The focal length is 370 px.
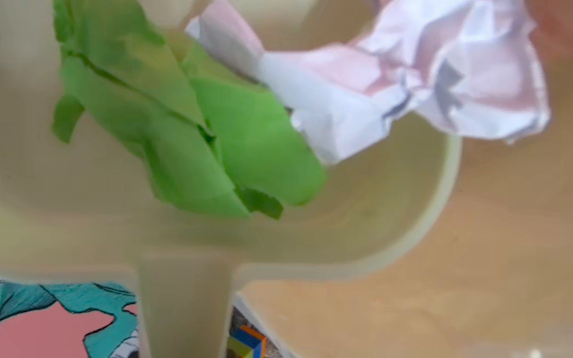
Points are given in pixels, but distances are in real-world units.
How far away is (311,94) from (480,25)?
0.098ft

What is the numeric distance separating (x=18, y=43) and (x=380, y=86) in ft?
0.269

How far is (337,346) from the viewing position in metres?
0.116

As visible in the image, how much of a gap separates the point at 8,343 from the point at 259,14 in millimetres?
355

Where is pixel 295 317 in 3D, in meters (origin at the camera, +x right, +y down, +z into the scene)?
(0.001, 0.040, 0.121)

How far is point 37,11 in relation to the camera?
75 mm

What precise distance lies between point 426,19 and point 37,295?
1.249 feet

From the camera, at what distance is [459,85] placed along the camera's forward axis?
76 mm

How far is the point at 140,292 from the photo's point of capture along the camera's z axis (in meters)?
0.070

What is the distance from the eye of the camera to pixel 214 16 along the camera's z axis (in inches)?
3.11

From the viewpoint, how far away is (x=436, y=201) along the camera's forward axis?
8.0 cm

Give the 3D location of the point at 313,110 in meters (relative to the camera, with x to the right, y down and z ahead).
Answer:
(0.005, -0.013, 0.079)

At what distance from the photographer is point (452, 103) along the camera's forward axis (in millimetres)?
77

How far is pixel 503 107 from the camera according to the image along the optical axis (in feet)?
0.251

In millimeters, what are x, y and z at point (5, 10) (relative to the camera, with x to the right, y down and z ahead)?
(-66, -38, 72)

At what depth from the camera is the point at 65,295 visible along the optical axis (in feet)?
1.108
